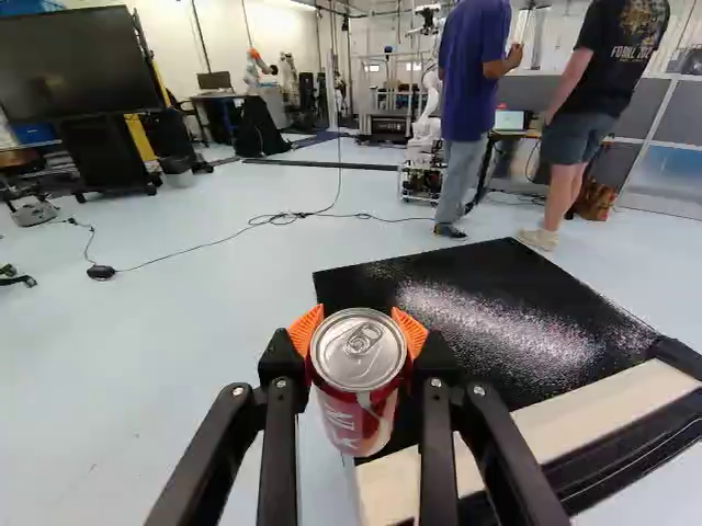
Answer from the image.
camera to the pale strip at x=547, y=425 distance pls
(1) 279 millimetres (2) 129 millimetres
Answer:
(1)
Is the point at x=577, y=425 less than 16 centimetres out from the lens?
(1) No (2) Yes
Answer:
(1)
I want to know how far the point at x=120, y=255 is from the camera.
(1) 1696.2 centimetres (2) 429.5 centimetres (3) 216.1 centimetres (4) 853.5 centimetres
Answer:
(3)
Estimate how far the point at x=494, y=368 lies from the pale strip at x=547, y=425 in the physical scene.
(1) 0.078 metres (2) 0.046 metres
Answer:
(1)
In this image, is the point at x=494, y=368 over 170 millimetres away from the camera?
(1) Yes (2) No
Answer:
(1)
